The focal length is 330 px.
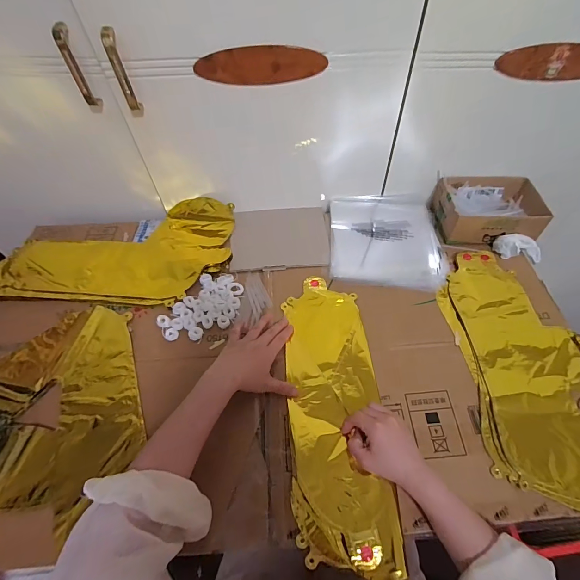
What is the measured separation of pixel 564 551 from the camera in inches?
23.19

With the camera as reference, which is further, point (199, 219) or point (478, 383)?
point (199, 219)

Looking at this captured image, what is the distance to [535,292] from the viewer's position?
59.9 centimetres

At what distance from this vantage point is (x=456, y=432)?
1.495ft

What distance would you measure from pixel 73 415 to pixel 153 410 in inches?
4.19

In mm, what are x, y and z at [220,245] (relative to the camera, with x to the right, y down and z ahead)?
(-132, -84, 665)

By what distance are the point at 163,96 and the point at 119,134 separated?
4.22 inches

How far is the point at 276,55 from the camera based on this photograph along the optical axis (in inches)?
19.94

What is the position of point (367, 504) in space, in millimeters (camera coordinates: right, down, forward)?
(99, 273, 408)

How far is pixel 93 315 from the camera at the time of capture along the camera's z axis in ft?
1.897

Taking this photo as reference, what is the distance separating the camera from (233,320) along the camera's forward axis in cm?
56.6

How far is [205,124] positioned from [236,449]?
1.792 ft

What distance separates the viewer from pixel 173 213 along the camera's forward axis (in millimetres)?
720

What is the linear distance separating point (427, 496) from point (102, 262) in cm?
66.6

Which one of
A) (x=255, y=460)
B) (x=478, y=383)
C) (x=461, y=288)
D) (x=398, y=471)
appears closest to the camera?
(x=398, y=471)

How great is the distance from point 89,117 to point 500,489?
33.10 inches

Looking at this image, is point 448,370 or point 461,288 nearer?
point 448,370

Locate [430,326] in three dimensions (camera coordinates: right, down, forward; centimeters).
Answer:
(24.0, 6.3, 55.3)

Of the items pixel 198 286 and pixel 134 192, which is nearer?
pixel 198 286

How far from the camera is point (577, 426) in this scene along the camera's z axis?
44.3 centimetres

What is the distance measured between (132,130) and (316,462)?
2.000 ft

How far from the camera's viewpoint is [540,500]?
0.406m

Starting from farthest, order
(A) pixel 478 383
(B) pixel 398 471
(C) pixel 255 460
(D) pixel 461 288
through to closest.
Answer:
(D) pixel 461 288 > (A) pixel 478 383 > (C) pixel 255 460 > (B) pixel 398 471
